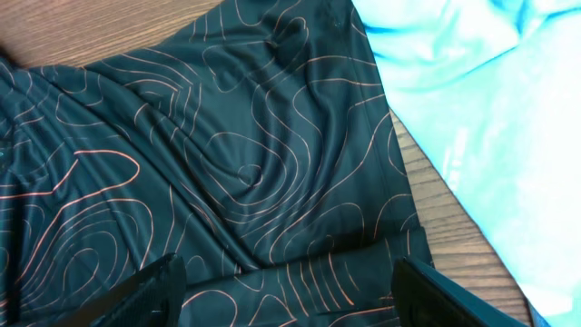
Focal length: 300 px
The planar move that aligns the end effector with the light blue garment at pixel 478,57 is 5 inches to the right and 2 inches up.
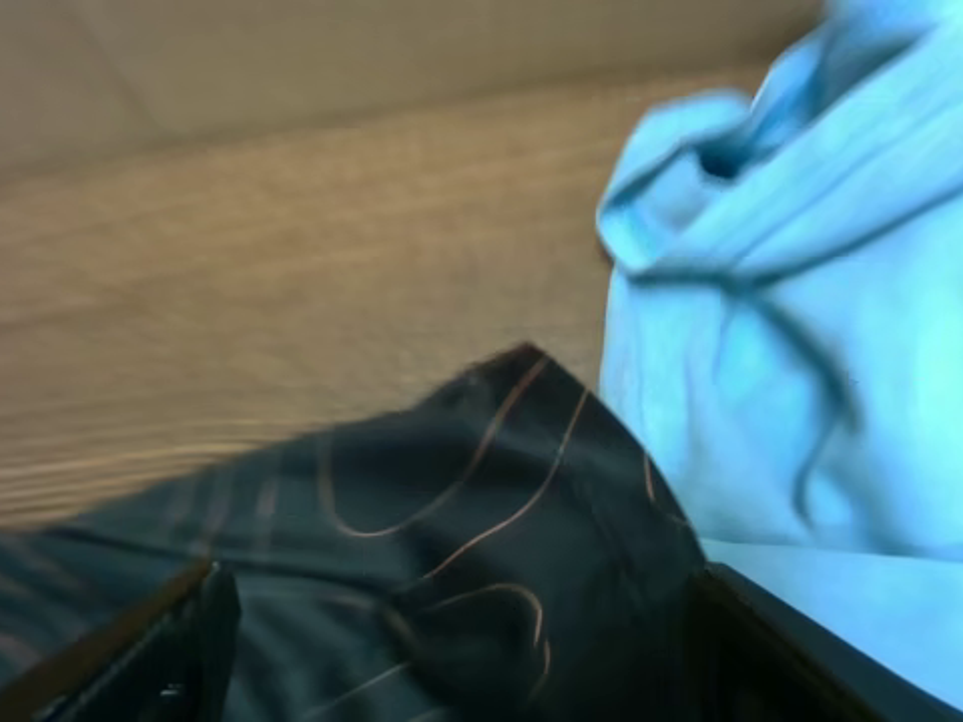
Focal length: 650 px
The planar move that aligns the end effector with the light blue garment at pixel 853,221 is 4 inches to the right and 2 inches up.
